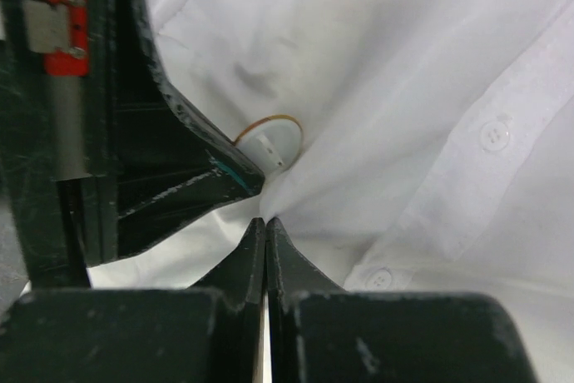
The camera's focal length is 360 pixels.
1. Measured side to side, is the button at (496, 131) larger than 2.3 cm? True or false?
False
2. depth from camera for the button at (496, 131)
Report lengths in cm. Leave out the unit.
13.5
